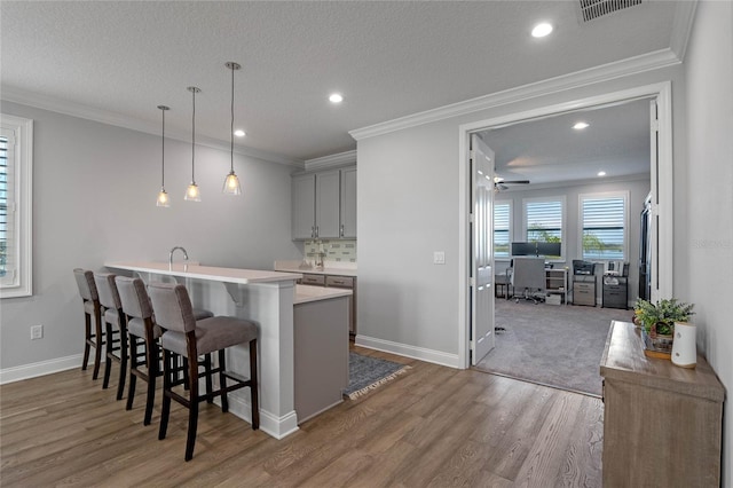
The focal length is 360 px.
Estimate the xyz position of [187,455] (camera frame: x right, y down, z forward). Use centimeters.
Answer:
(-104, 122, 208)

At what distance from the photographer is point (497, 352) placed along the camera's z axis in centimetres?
416

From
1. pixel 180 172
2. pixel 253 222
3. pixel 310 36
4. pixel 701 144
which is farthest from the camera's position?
pixel 253 222

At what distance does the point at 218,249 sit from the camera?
16.1 ft

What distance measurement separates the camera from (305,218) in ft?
18.8

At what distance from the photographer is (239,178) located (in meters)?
5.14

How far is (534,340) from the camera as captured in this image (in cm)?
471

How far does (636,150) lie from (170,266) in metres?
6.26

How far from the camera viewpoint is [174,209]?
174 inches

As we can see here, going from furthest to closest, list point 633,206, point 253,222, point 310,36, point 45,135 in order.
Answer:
point 633,206 → point 253,222 → point 45,135 → point 310,36

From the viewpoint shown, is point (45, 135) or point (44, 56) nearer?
point (44, 56)

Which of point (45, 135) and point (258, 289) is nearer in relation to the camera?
point (258, 289)

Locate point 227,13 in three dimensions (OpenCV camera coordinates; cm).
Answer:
(-83, -138, 215)

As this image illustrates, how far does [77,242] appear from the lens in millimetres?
3648

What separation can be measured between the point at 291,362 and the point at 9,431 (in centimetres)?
193

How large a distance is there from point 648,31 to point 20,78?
15.6 ft

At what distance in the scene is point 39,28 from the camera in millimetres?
2293

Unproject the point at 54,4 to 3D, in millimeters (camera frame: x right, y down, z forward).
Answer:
(-1797, -1382, 2068)

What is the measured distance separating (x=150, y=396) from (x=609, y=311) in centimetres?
760

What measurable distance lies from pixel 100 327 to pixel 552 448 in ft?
12.4

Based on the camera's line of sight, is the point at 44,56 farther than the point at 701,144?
Yes

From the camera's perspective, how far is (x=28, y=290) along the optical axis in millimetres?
3355

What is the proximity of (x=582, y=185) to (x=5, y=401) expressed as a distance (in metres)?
9.36
